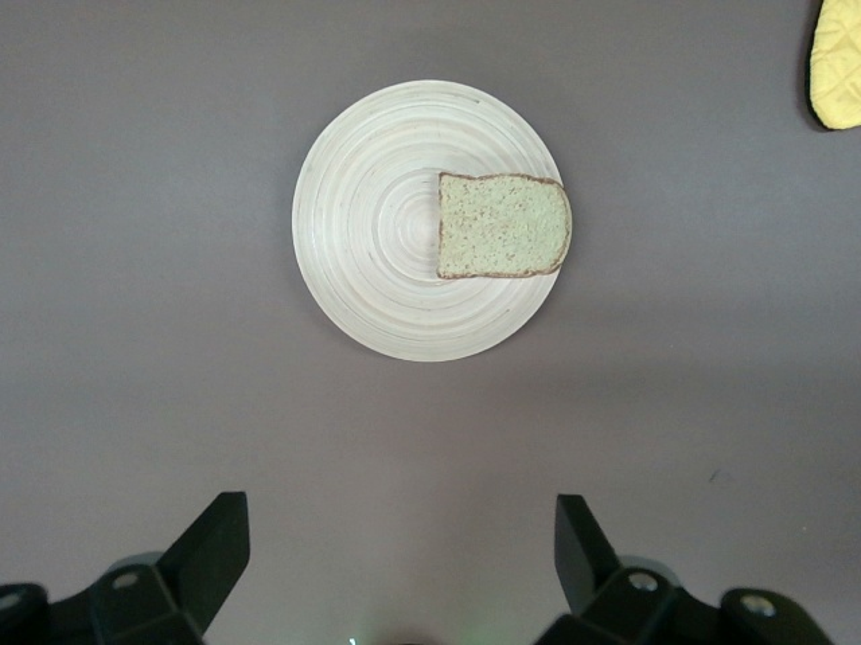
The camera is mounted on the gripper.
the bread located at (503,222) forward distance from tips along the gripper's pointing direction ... 41.2 cm.
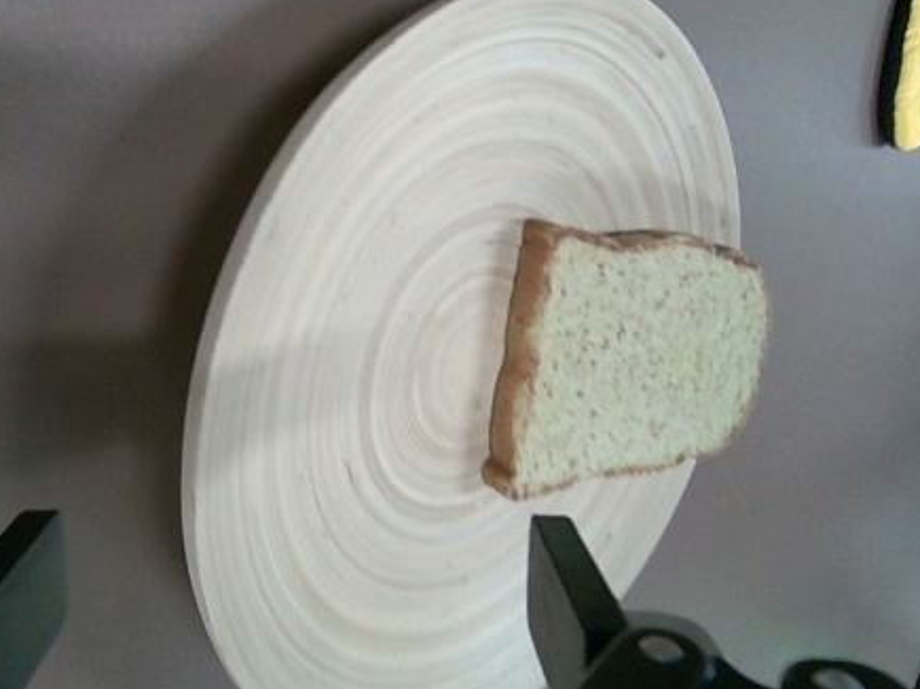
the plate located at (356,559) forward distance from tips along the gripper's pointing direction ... 13.8 cm.
